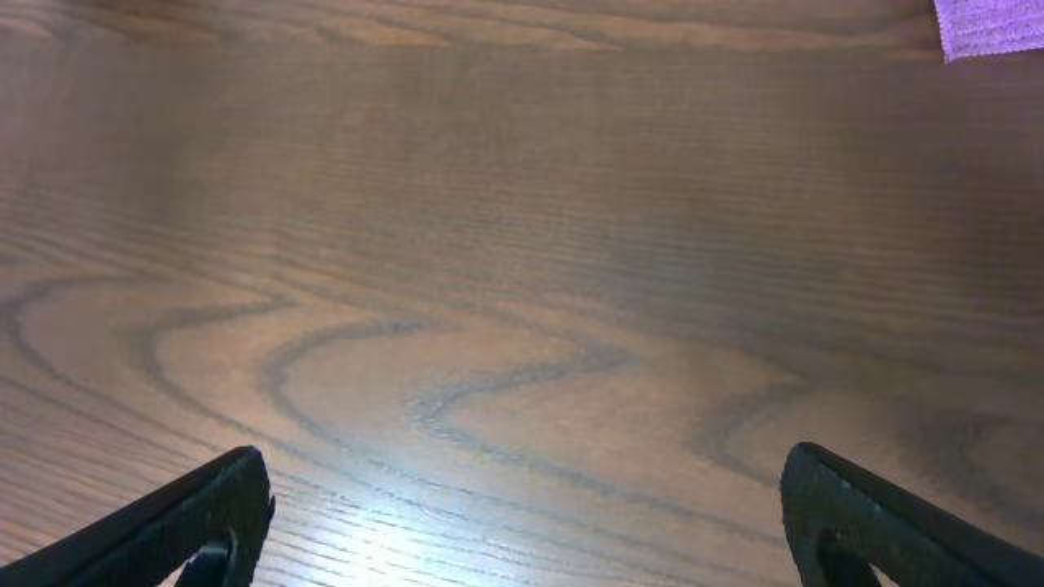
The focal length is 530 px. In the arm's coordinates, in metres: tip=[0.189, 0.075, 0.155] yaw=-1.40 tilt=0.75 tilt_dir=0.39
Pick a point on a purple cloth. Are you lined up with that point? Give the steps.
Purple cloth: pixel (987, 26)
Where the gripper would land if lowered straight down: (588, 466)
Error right in the picture ≈ 0.202 m
Error up in the picture ≈ 0.206 m
Picture right, in the arm's axes = (cos(yaw), sin(yaw)) = (cos(-1.40), sin(-1.40)) = (0.170, -0.985)
Picture up, in the arm's axes = (-sin(yaw), cos(yaw)) = (0.985, 0.170)
Move = error right × picture right + error up × picture up = 0.202 × (0.170, -0.985) + 0.206 × (0.985, 0.170) = (0.237, -0.164) m
Target = tip + move = (0.189, 0.075) + (0.237, -0.164) = (0.426, -0.089) m
Length of the move = √(0.237² + (-0.164)²) = 0.288 m
Lined up (within 0.02 m)? 0.288 ≥ 0.02, so no
